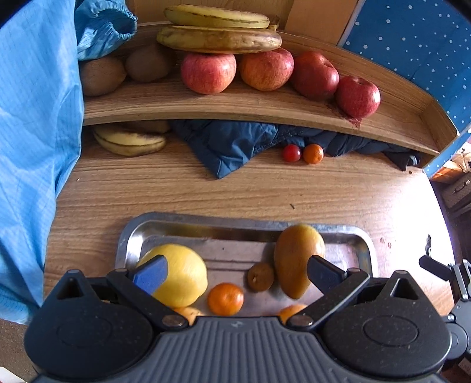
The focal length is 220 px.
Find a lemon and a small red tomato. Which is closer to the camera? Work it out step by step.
Lemon: pixel (185, 283), depth ~ 16.5 cm
Small red tomato: pixel (291, 153), depth ~ 28.5 cm
Compare the depths: 16.5 < 28.5
Closer to the camera: lemon
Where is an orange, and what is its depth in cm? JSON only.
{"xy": [224, 297], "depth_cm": 18.7}
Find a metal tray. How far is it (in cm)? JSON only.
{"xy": [229, 245], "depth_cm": 23.3}
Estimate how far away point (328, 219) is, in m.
0.271
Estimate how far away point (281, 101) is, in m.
0.253
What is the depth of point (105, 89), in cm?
20.3
